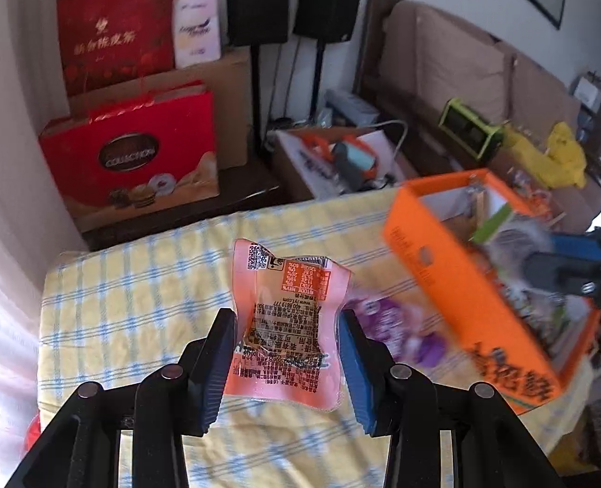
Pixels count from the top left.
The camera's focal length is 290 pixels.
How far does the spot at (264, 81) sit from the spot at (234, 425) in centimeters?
95.7 cm.

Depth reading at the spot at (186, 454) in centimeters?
15.5 cm.

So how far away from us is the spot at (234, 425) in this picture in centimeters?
17.7 cm.

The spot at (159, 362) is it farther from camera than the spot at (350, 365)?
Yes.

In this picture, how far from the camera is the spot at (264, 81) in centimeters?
85.4 cm.

